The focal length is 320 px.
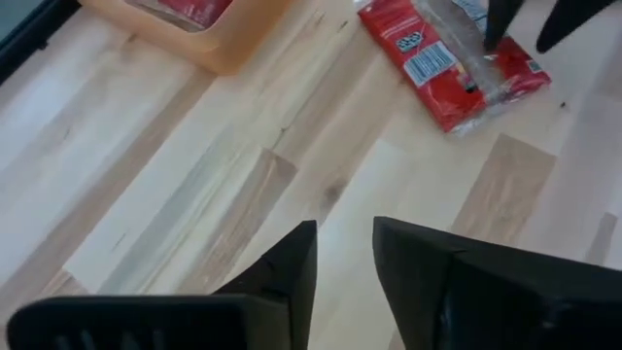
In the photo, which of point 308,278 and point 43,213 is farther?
point 43,213

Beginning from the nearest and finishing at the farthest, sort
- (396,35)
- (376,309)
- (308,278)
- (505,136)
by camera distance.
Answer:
1. (308,278)
2. (376,309)
3. (505,136)
4. (396,35)

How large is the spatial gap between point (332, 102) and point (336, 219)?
11.5 centimetres

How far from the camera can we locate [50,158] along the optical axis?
0.324m

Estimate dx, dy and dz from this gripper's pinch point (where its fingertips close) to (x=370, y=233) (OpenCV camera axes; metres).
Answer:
(0.038, 0.027, 0.154)

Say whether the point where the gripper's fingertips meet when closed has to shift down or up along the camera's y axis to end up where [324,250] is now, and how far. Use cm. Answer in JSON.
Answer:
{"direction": "down", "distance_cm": 4.1}

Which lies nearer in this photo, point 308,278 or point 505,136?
point 308,278

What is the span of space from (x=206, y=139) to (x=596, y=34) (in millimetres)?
386

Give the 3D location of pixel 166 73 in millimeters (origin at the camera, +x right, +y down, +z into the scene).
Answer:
(-163, -116, 346)

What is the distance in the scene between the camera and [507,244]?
24.7 cm

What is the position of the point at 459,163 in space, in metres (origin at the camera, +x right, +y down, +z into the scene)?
(0.127, -0.013, 0.273)

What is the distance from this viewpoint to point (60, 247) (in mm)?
288

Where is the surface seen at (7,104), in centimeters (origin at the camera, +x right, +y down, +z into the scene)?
(-34.8, -8.4, 35.4)

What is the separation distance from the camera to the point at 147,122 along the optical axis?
1.076ft

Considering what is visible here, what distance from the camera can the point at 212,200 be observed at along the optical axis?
0.947 feet

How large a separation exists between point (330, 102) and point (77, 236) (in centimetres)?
27.1

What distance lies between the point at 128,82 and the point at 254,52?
5.71 inches

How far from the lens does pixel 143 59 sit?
0.357m

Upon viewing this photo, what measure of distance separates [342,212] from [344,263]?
1.70 inches

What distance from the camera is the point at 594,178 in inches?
10.06

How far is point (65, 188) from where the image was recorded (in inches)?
12.21

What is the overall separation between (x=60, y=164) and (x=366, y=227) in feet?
1.034

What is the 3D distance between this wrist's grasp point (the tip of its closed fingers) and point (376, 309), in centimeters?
16.2

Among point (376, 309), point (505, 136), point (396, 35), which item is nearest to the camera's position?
point (376, 309)

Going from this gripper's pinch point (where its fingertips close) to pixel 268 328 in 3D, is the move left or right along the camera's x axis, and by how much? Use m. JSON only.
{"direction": "left", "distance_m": 0.017}

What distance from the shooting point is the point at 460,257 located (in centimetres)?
6.7

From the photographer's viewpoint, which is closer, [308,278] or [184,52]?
[308,278]
